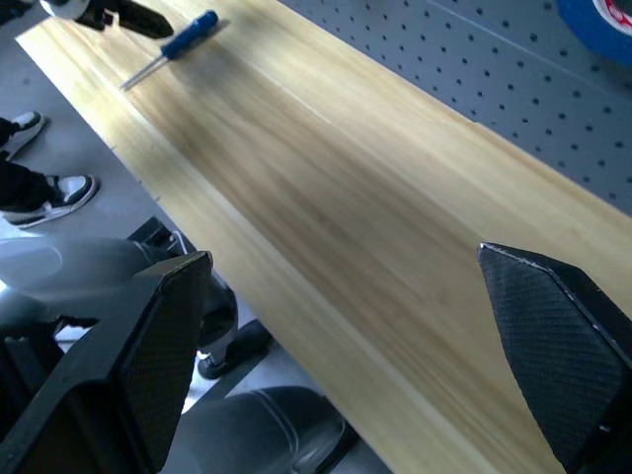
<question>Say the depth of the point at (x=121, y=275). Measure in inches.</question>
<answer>~16.7in</answer>
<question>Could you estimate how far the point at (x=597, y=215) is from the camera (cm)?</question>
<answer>~34.5cm</answer>
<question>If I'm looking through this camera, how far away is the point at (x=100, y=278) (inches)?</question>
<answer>~15.9in</answer>
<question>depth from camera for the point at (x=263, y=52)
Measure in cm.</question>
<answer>~49.0cm</answer>
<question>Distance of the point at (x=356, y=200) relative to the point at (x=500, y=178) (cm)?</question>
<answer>~13.9cm</answer>
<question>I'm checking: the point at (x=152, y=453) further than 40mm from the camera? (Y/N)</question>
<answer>Y</answer>
